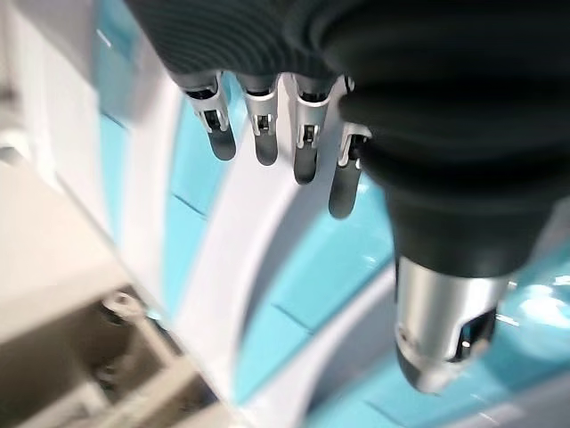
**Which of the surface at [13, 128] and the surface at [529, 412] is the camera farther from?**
The surface at [13, 128]

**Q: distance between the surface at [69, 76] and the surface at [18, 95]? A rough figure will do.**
0.16 m

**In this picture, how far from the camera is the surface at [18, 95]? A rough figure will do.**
0.34 m

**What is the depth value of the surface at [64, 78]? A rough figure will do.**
0.26 m

